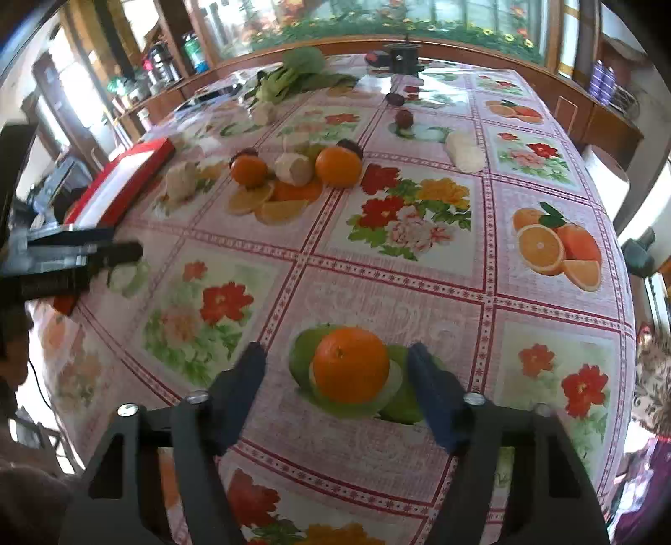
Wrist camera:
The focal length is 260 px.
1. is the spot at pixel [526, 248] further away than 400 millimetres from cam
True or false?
false
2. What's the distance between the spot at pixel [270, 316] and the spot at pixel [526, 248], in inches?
Looks like 7.1 inches.
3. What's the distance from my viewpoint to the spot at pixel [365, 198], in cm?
About 19.2 centimetres.
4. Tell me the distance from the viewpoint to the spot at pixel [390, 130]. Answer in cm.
Estimated at 24.1 centimetres.
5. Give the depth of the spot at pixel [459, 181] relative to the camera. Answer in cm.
The depth is 18.8 centimetres.
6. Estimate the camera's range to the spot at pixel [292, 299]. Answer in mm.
159 millimetres, roughly.
